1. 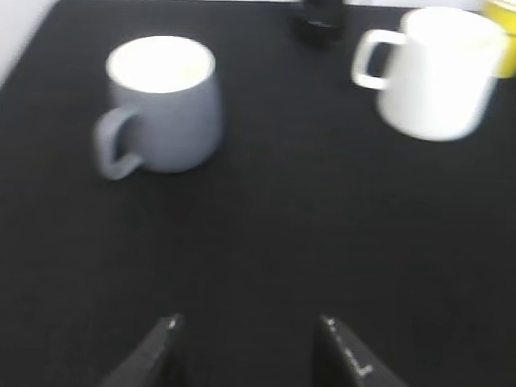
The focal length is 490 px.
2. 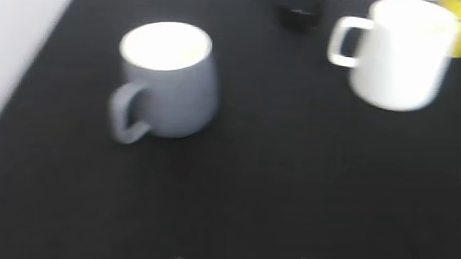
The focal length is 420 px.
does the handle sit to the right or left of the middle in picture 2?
right

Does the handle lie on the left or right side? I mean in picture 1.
right

